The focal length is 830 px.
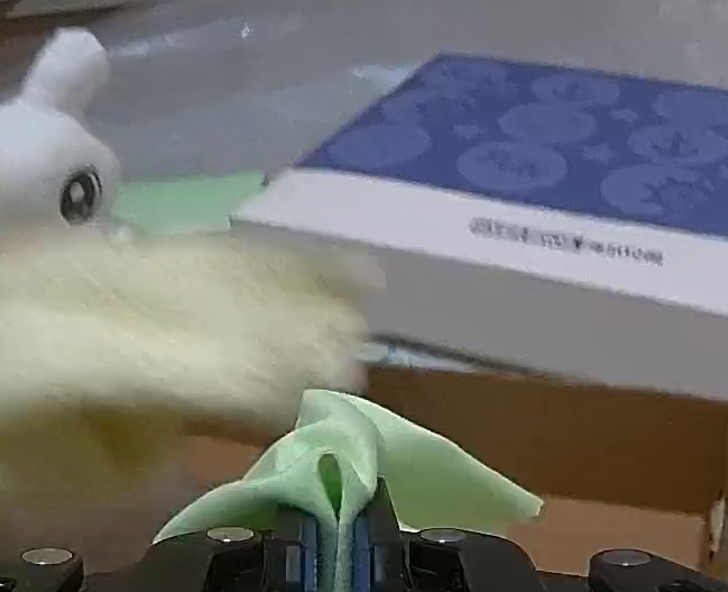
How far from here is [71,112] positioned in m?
0.39

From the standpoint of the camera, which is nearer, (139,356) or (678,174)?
(139,356)

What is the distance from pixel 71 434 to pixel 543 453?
0.19m

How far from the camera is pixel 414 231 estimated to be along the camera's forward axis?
41.6 cm

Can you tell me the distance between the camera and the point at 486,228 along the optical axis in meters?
0.41

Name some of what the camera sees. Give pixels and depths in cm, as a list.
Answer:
- cream cloth (108, 339): 21.0 cm
- brown cardboard box (555, 429): 31.9 cm
- thin light-green cloth (355, 463): 12.7 cm

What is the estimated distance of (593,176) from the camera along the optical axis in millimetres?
444

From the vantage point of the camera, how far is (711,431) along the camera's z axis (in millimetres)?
292

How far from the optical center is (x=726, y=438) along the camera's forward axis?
0.28 meters

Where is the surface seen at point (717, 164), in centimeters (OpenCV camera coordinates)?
(20.1, -7.4, 44.4)

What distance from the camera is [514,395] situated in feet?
1.04

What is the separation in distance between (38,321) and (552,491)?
221 millimetres

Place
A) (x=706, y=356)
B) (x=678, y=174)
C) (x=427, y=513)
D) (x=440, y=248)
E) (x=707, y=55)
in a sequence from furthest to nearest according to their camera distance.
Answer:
(x=707, y=55)
(x=678, y=174)
(x=440, y=248)
(x=706, y=356)
(x=427, y=513)

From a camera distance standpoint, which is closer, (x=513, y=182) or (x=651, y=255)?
(x=651, y=255)

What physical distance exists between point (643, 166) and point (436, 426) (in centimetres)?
21.1

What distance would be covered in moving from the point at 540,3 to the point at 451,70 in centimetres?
36.6

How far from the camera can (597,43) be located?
2.521 ft

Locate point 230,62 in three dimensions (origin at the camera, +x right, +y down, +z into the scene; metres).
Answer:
(-0.136, -0.240, 0.832)
